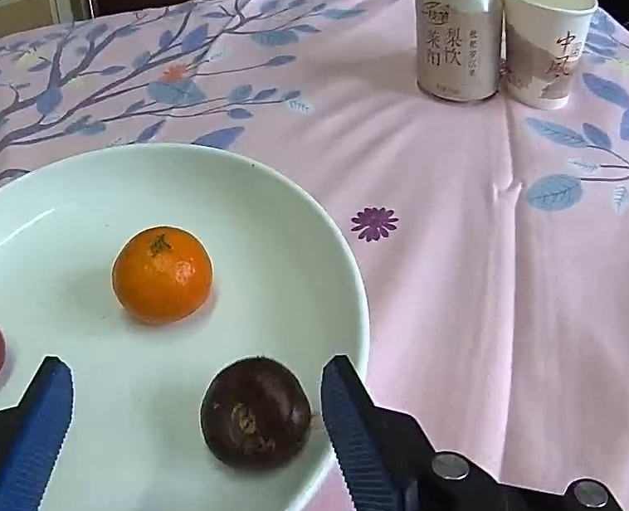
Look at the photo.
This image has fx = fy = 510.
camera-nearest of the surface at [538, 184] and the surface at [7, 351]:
The surface at [7, 351]
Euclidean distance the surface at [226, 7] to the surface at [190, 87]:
0.17 m
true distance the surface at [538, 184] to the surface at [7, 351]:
0.31 m
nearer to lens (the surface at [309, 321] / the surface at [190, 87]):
The surface at [309, 321]
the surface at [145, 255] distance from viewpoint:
0.21 m
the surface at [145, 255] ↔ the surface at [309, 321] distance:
0.08 m
